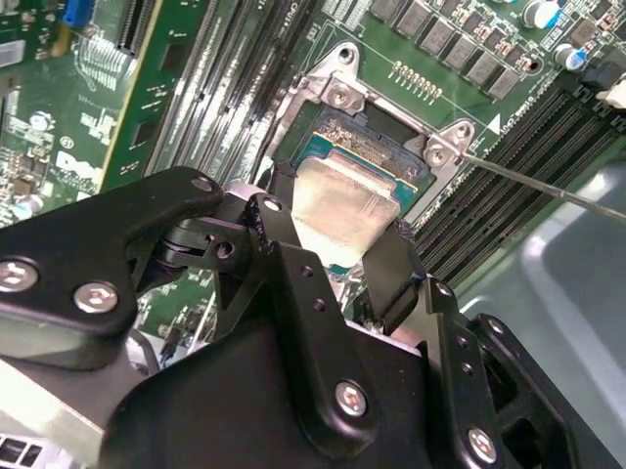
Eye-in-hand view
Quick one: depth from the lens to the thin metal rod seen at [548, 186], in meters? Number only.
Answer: 0.118
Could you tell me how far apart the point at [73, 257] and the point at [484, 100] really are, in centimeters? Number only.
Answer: 14.6
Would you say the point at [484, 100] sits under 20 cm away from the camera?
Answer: Yes
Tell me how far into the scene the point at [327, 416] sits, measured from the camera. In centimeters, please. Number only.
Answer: 5.7
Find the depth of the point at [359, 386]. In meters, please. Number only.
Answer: 0.065
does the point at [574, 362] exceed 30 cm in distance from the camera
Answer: No
